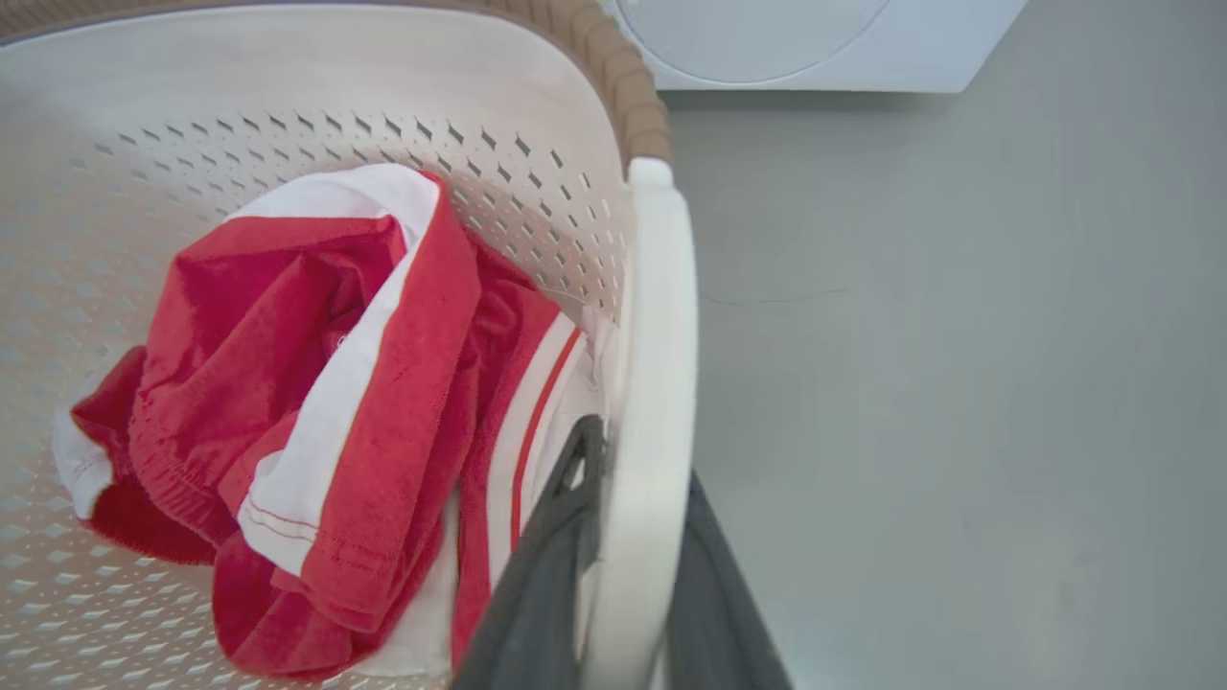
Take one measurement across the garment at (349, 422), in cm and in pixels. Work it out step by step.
Actual span ≈ 15.9 cm
Endpoints: (214, 566), (504, 259)
Span in the image = √((504 − 214)² + (566 − 259)²) = 422 px
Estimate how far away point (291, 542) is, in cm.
14.4
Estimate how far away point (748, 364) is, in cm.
21.4
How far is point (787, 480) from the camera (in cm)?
20.3
